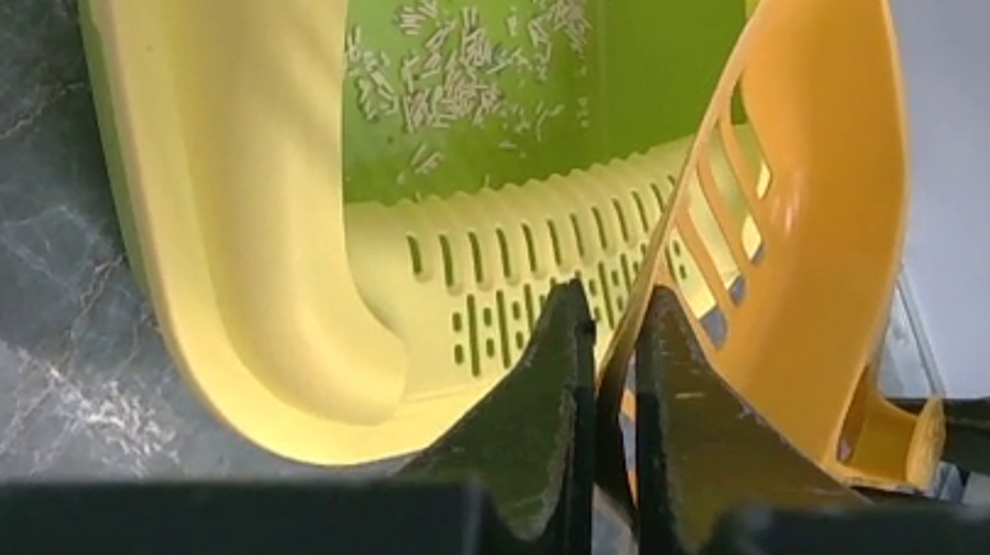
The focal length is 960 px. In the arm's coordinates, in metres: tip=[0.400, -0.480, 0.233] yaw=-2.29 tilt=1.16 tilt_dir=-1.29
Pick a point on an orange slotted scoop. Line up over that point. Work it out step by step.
Orange slotted scoop: pixel (790, 199)
Going straight down, the gripper lands at: (208, 265)
Gap right in the image ≈ 0.078 m
Gap up in the image ≈ 0.015 m
Image right, in the arm's axes = (cos(yaw), sin(yaw)) = (cos(-2.29), sin(-2.29)) = (-0.659, -0.752)
Image up, in the arm's axes = (-sin(yaw), cos(yaw)) = (0.752, -0.659)
Move = gap right × image right + gap up × image up = 0.078 × (-0.659, -0.752) + 0.015 × (0.752, -0.659) = (-0.040, -0.069) m
Goal = tip + move = (0.400, -0.480) + (-0.040, -0.069) = (0.360, -0.549) m
Distance to move = √((-0.040)² + (-0.069)²) = 0.080 m
Already lined up (within 0.02 m)? 0.080 ≥ 0.02, so no
